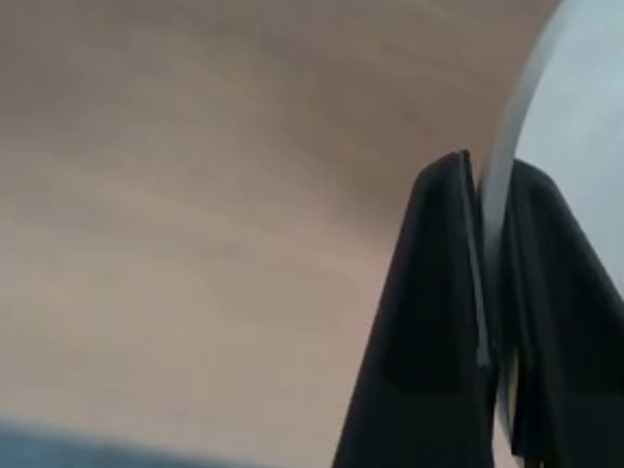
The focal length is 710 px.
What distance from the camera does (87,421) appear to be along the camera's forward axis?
0.670 feet

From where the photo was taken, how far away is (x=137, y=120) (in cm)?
20.8

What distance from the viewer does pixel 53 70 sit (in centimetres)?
20.6

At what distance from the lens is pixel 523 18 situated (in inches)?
8.87

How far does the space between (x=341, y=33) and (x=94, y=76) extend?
0.071 meters

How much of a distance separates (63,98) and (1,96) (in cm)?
1.5

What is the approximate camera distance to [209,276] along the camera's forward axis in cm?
20.9

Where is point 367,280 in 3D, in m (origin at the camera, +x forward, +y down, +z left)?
(0.214, 0.014, -0.017)

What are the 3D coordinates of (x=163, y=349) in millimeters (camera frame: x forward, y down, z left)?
(207, 32, 40)

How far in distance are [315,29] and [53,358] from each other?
118mm

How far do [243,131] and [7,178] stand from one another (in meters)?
0.063

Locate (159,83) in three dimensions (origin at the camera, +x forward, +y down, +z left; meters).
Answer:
(0.209, -0.043, 0.042)

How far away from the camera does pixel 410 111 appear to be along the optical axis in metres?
0.219

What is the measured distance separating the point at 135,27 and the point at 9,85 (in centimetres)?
3.6

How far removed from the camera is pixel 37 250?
20.4 centimetres

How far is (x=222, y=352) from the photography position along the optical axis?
0.209 meters

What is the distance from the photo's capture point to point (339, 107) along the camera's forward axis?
216 millimetres
